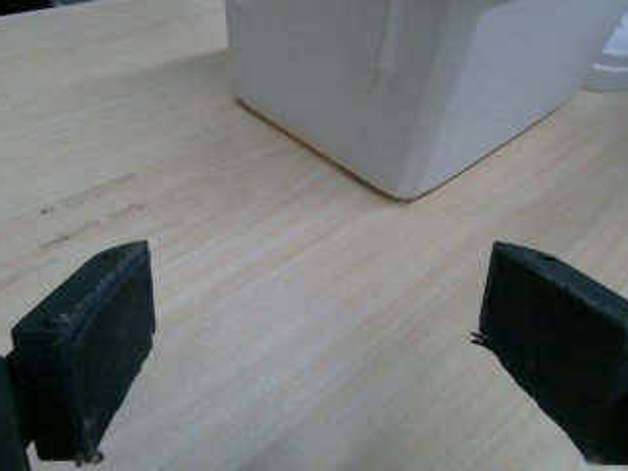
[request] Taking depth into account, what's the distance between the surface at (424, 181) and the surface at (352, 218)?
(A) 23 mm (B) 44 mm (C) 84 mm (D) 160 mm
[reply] B
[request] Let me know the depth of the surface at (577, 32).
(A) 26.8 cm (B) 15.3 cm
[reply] A
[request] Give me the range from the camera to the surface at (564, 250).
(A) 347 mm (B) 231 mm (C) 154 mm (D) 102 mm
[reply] B
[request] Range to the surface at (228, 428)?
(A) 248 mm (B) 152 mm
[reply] B
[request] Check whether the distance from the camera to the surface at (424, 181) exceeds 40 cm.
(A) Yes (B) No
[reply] B
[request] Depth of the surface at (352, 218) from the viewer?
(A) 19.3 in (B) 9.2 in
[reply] B
